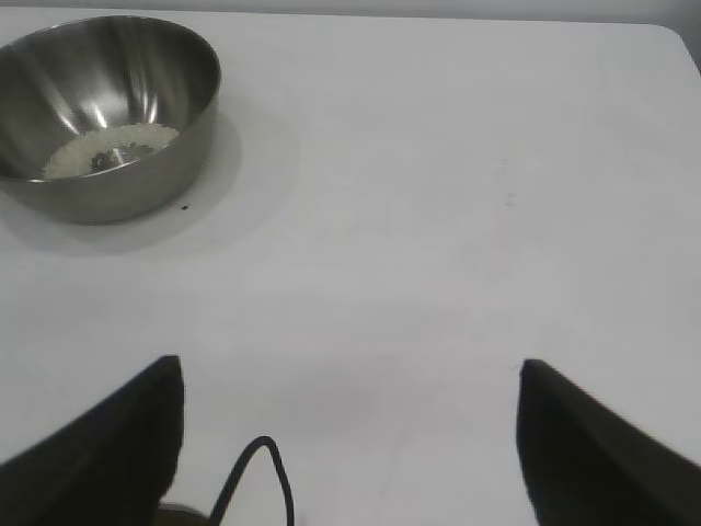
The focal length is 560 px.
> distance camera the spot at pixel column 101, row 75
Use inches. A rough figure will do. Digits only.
18
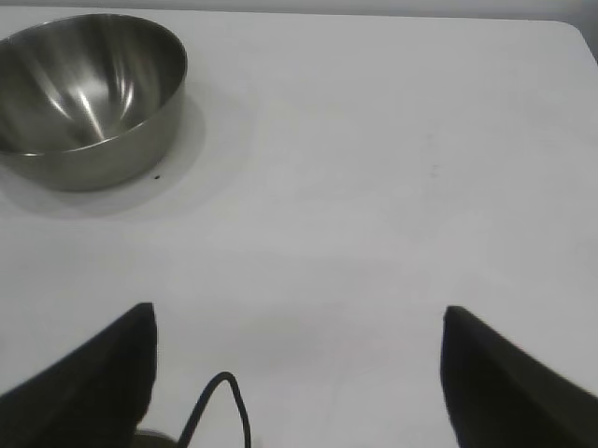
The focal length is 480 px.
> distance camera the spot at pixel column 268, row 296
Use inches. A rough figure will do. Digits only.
14
